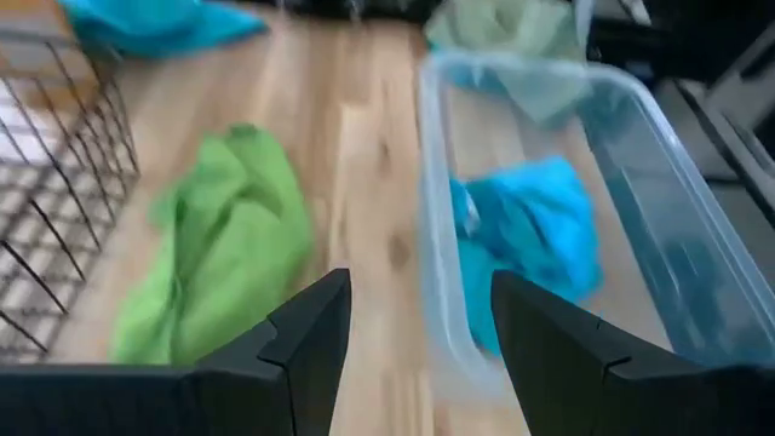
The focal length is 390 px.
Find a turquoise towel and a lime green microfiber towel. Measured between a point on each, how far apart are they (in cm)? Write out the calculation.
Turquoise towel: pixel (149, 28), depth ≈ 45.5 cm
Lime green microfiber towel: pixel (230, 217), depth ≈ 33.4 cm
Difference across the image ≈ 26.7 cm
Depth difference = 45.5 - 33.4 = 12.1 cm
Straight-line distance = √(difference across the image² + depth difference²) = √(26.7² + 12.1²) = 29.3 cm
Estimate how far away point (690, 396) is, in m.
0.045
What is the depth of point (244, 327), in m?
0.288
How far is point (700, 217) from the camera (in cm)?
26.0
